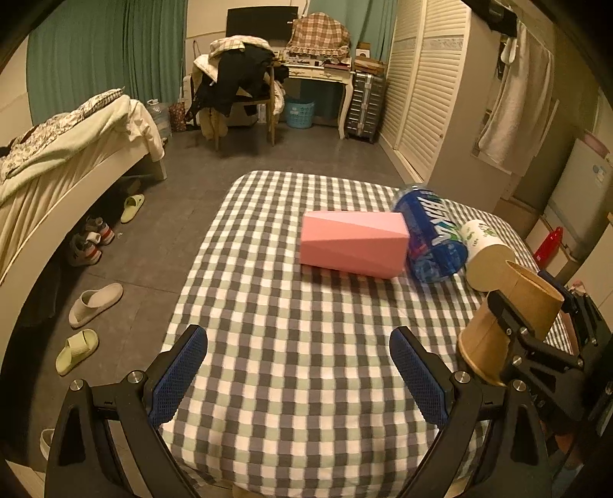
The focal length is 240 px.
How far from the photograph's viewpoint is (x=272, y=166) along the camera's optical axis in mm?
1489

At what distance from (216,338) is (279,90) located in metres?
1.81

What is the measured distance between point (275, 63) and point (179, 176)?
1.05 metres

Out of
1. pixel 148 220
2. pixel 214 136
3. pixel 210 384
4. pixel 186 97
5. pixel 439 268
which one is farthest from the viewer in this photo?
pixel 186 97

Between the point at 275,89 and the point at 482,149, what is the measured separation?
142.1 centimetres

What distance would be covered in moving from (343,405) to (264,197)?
0.26 meters

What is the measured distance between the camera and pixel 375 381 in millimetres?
155

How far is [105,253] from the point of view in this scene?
2.790 feet

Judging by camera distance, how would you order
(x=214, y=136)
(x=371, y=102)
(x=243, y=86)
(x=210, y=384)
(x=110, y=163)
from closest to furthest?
(x=210, y=384), (x=110, y=163), (x=243, y=86), (x=214, y=136), (x=371, y=102)

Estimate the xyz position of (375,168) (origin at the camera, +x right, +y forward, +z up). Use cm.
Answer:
(59.3, 163.3, 71.2)

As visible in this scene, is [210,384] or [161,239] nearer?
[210,384]

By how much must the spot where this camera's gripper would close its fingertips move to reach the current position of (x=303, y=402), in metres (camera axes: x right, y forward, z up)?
(0.004, 0.014, -0.064)

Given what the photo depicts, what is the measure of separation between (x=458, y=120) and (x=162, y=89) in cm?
311.7

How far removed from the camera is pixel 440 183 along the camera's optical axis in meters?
1.11

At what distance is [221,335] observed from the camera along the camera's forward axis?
173 millimetres

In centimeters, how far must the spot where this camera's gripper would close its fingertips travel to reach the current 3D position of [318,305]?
7.4

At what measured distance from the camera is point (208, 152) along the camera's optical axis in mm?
1625

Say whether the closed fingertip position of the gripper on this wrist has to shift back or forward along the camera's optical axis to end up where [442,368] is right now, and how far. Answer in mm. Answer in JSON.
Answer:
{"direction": "back", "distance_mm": 61}

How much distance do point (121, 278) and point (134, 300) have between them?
0.15m

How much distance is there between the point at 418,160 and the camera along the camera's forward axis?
132.1 centimetres

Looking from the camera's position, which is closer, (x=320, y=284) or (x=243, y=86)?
(x=320, y=284)

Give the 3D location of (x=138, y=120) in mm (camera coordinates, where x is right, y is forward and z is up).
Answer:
(-850, 874, 757)

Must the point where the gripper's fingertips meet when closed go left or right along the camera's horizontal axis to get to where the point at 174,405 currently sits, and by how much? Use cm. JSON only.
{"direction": "left", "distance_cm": 4.6}

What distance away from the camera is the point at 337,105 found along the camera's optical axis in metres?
2.01

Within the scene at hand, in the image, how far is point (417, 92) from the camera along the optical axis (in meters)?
1.21

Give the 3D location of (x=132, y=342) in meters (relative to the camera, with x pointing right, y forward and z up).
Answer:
(-0.553, 0.615, -0.270)

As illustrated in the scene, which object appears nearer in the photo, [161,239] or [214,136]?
[161,239]
